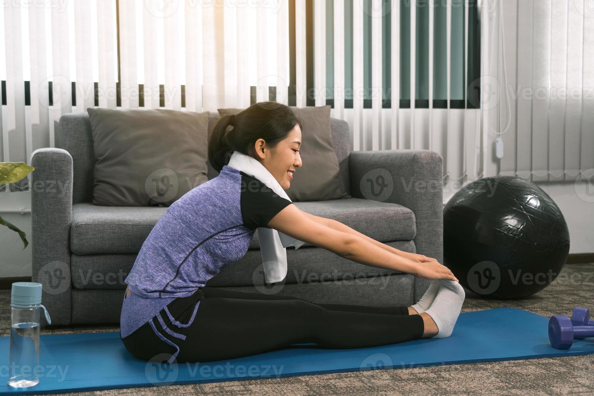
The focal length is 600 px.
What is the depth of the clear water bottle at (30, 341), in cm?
149.1
